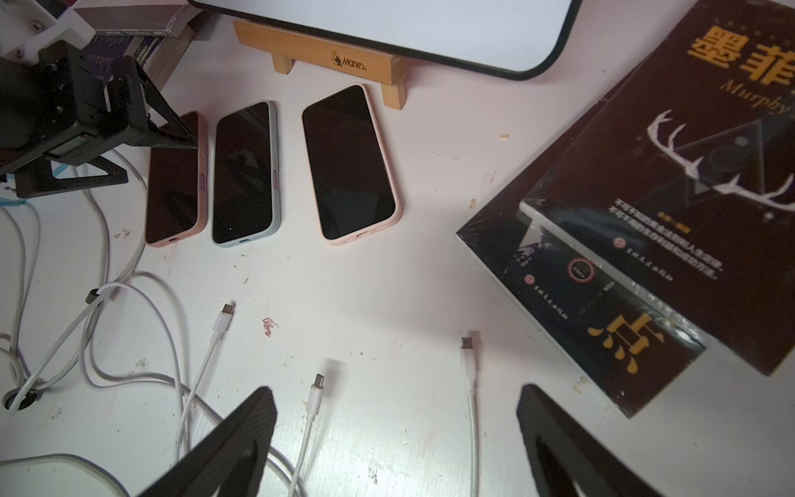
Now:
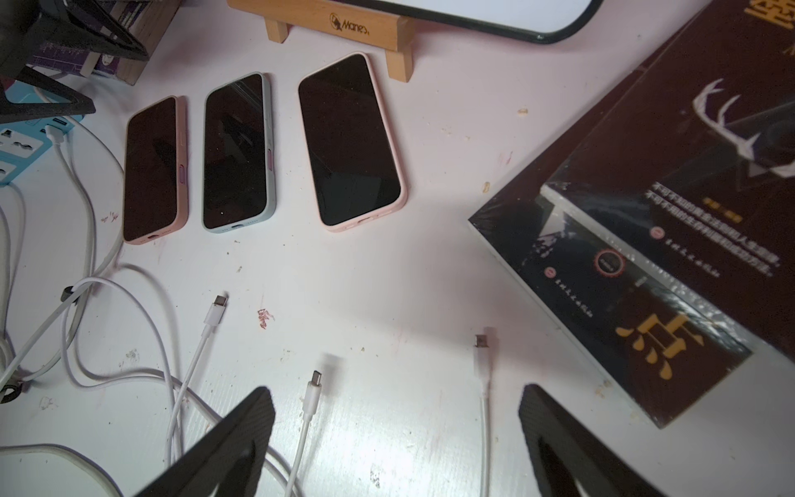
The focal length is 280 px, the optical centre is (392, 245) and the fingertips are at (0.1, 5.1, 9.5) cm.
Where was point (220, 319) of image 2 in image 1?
[228, 326]
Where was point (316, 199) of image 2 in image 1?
[318, 215]
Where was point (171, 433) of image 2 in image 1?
[179, 438]
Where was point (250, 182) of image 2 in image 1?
[257, 200]
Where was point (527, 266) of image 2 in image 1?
[509, 274]
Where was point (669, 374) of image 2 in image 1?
[635, 369]
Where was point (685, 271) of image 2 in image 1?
[644, 276]
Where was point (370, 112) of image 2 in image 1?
[367, 136]
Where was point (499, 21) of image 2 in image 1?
[479, 61]
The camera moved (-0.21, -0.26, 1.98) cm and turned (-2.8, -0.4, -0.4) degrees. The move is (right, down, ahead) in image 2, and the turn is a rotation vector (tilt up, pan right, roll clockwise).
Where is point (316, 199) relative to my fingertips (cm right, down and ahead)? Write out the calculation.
Match in image 1: (318, 215)
Lens distortion: small
Without the rotation = (318, 215) rotated by (2.8, 0.4, 0.4) degrees = (320, 201)
Disparity in x = 320 - 316 = 4 px, too small to triangulate
Depth ~ 22.9 cm
Right of the camera ~ -6.2 cm
Down from the camera ~ -3.5 cm
From the fingertips = (right, down, depth) - fingertips = (-6.2, -3.5, 22.9) - (0.1, 5.1, 9.5) = (-6.3, -8.6, 13.4) cm
Between the fingers? no
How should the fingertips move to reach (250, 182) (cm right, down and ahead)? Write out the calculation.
Match in image 1: (257, 200)
Lens distortion: small
Without the rotation = (257, 200) rotated by (2.8, 0.4, 0.4) degrees = (259, 185)
Disparity in x = 259 - 250 = 9 px, too small to triangulate
Depth ~ 25.2 cm
Right of the camera ~ -12.8 cm
Down from the camera ~ -5.3 cm
From the fingertips = (right, down, depth) - fingertips = (-12.8, -5.3, 25.2) - (0.1, 5.1, 9.5) = (-12.9, -10.4, 15.7) cm
Between the fingers? no
